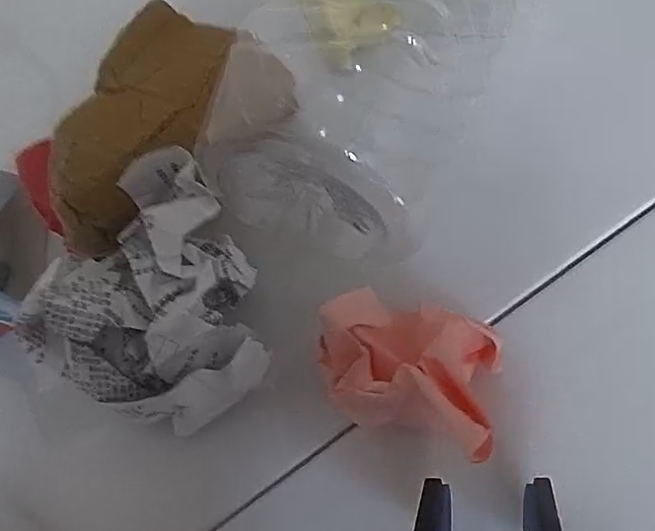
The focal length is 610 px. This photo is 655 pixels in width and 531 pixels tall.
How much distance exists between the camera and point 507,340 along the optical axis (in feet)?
0.466

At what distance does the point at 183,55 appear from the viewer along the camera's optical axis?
0.170 meters

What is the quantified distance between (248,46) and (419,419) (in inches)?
3.91

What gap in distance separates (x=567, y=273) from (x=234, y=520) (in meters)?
0.107

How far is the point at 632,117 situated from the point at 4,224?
22.4 centimetres

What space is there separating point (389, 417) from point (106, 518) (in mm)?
96

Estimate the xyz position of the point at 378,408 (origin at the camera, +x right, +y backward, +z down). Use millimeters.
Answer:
(11, -137, 33)

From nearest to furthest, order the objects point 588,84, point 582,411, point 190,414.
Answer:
point 582,411
point 190,414
point 588,84

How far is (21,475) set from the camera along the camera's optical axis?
0.187m

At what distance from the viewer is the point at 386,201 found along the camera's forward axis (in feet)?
0.434

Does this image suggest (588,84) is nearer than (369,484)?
No

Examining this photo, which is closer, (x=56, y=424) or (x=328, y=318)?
(x=328, y=318)

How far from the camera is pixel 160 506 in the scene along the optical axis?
0.522ft

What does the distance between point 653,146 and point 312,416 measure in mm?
120

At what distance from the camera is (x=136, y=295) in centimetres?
14.2

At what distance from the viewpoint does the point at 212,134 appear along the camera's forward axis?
13.7cm

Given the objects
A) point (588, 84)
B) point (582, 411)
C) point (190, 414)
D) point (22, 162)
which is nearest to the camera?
point (582, 411)

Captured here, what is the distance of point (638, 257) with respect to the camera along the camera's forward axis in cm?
13.9

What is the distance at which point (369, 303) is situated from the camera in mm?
147

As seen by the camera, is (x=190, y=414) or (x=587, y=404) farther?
(x=190, y=414)

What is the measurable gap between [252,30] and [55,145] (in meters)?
0.061

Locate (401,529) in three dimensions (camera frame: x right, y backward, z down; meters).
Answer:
(0.015, -0.130, 0.061)

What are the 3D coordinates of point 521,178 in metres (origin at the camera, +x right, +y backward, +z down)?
(0.053, -0.163, -0.025)
